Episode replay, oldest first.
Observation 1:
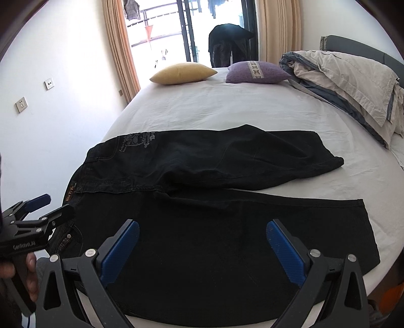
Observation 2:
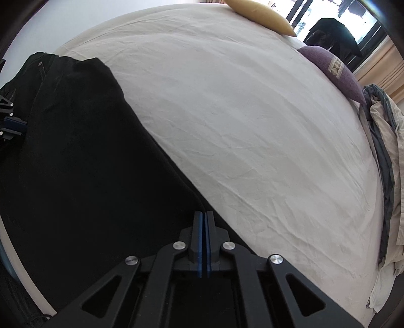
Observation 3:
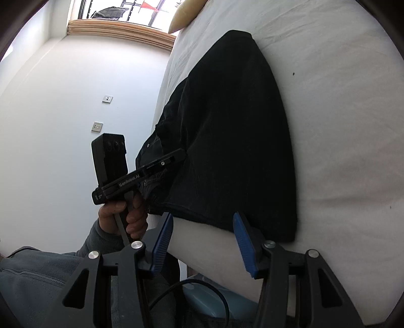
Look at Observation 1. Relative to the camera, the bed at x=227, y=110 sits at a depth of 0.543m.
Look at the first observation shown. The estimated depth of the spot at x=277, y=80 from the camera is 0.808m.
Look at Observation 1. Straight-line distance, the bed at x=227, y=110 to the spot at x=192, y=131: 0.183m.
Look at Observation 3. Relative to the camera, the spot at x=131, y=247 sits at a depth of 0.075m.
